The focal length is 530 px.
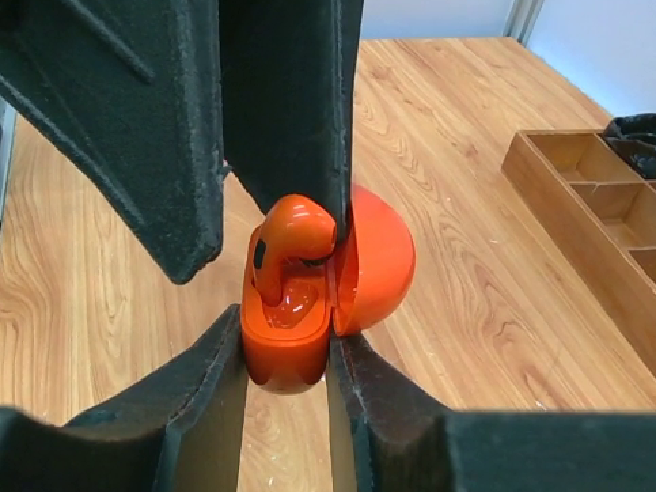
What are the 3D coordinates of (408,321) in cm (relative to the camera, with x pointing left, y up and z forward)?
(-6.1, -5.7, 40.3)

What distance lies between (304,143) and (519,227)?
0.420 m

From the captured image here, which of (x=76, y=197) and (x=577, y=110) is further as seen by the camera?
(x=577, y=110)

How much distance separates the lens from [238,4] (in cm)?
13.3

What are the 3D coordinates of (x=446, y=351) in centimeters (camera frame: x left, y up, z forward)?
(-8.6, -7.7, 38.7)

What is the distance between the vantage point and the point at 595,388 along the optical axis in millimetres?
382

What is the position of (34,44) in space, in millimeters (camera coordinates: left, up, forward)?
(61, 42, 107)

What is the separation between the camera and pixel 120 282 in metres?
0.392

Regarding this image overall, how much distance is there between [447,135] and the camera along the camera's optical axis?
609 millimetres

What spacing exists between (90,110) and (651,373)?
16.94 inches

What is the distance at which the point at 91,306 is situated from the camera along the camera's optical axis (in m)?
0.372

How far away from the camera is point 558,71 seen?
81.9 centimetres

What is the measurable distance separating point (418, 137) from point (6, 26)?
0.525 m

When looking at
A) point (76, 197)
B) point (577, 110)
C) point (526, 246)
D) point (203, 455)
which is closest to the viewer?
point (203, 455)

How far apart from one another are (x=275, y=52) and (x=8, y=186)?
41.6cm

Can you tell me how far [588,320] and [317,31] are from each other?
388mm

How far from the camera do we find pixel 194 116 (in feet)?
0.291

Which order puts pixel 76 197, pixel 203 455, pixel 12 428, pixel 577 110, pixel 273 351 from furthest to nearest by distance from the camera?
pixel 577 110 → pixel 76 197 → pixel 273 351 → pixel 203 455 → pixel 12 428

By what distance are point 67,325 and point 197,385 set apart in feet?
1.030

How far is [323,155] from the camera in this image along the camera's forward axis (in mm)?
125

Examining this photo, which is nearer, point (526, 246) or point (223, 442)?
point (223, 442)

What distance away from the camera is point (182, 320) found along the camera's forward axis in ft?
1.231

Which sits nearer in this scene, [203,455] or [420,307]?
[203,455]
